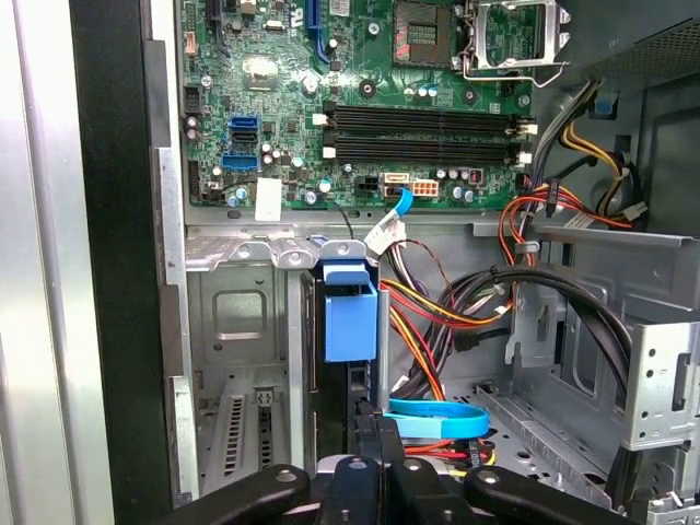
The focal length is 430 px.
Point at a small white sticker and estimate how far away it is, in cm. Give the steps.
Pixel: (268, 199)
Edge pixels: (267, 220), (270, 178)
Size in pixels = √((270 − 267)² + (220 − 178)²) = 42 px
Real size ≈ 2.3 cm
Depth = focal length × real size ÷ size in pixels = 430 × 2.3 ÷ 42 = 23.5 cm
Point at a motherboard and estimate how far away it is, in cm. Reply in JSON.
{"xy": [361, 100], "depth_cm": 29.5}
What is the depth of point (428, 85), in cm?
30.1
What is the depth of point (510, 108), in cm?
31.7
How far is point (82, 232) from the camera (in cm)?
13.0
